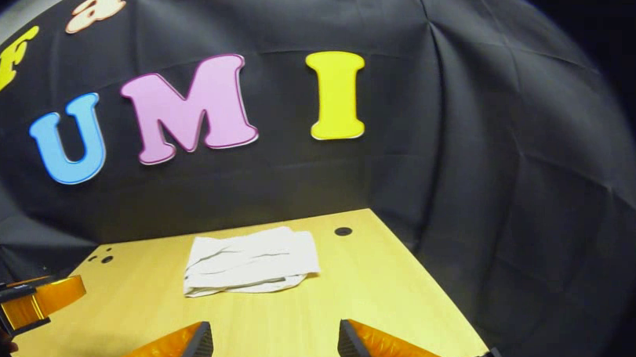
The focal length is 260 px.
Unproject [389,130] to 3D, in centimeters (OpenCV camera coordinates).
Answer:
(23.8, -18.4, 79.7)

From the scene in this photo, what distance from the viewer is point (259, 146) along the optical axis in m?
0.709

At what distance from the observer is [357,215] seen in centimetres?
90.1

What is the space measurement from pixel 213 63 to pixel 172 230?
0.643m

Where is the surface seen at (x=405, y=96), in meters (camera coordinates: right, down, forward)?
(0.297, -0.313, 0.759)

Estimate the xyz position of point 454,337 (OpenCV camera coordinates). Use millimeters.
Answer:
(279, 309, 328)

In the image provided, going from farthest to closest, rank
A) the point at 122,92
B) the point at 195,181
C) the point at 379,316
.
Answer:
the point at 195,181 > the point at 122,92 > the point at 379,316

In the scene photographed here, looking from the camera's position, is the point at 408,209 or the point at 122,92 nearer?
the point at 122,92

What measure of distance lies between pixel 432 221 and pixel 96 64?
49.66 inches

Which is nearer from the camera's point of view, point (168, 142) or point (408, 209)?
point (168, 142)

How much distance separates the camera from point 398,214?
3.073 ft

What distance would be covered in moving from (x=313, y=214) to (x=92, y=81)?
90.0 cm

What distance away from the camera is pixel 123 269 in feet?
1.812

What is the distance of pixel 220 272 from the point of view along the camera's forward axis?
556 mm

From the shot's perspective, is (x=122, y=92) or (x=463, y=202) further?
(x=463, y=202)

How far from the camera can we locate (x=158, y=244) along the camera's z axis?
715mm

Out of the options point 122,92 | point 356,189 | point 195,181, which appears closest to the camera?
point 122,92

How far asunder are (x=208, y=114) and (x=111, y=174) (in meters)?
0.386

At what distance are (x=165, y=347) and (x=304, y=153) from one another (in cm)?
70.4

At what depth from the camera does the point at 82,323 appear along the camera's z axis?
11.73 inches

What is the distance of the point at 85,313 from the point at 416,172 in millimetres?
1157

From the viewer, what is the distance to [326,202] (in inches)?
34.40

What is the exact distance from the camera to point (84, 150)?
520 millimetres
